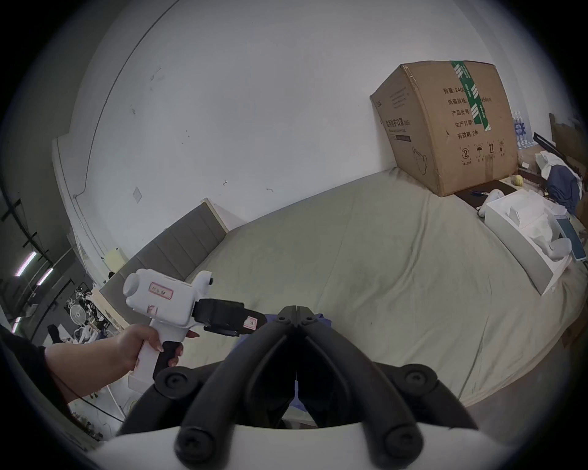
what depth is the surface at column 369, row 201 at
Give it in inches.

The depth is 28.7 inches.

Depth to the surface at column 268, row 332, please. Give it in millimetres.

The surface at column 268, row 332 sits about 77 millimetres away.

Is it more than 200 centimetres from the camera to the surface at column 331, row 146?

no

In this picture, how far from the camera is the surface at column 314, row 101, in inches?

Maybe 35.5 inches.

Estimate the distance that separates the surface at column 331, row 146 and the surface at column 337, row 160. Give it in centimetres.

About 10.5 centimetres apart.

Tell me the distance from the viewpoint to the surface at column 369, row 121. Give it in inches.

Roughly 35.3 inches from the viewpoint.

